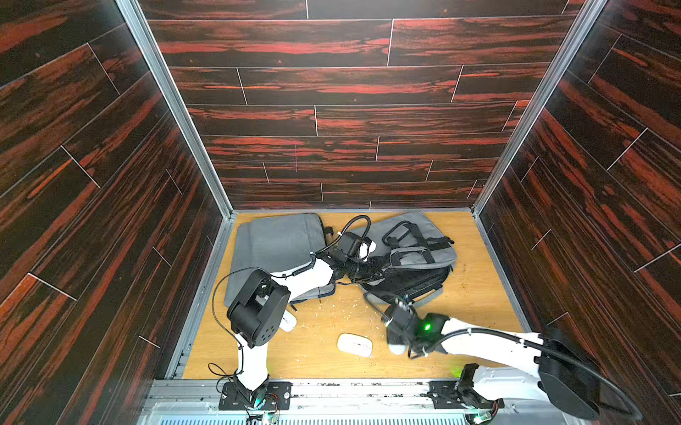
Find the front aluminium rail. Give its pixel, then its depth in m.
(411, 397), 0.763 m
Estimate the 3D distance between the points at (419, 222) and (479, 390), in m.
0.640
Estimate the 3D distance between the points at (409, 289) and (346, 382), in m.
0.374
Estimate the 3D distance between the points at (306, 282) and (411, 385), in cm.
49.2
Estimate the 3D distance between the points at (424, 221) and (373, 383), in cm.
64.9
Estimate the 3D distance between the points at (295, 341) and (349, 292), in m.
0.252
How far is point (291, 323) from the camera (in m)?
0.876
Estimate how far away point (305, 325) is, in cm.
88.3
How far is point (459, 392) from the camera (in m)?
0.683
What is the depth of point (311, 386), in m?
0.777
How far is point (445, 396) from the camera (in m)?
0.741
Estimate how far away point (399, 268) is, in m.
0.873
